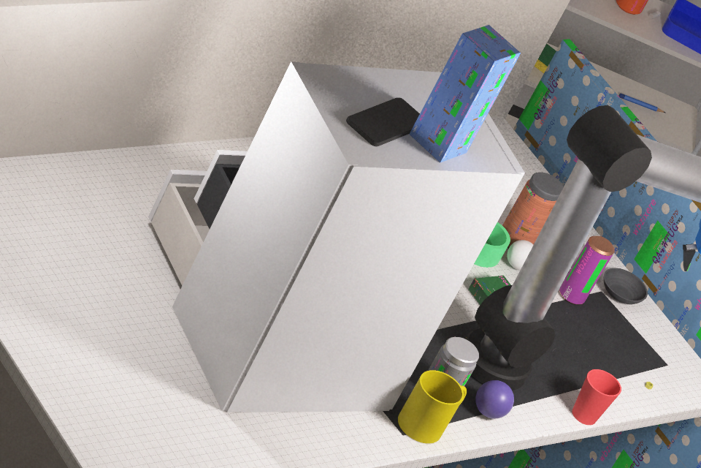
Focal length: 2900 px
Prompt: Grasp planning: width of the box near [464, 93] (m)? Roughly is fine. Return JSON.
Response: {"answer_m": 0.1}

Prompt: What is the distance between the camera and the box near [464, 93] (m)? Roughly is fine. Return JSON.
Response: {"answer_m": 4.5}

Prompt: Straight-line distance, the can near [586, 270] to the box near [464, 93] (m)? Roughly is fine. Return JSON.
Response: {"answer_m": 0.9}

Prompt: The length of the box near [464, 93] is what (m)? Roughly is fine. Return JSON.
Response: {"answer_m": 0.2}

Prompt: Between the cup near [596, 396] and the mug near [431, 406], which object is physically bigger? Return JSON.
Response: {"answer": "mug"}

